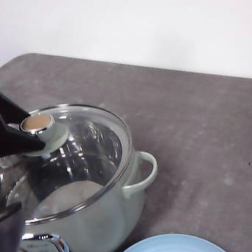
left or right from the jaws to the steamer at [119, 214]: left
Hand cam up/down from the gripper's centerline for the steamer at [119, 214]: down
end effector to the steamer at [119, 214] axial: 26.3cm
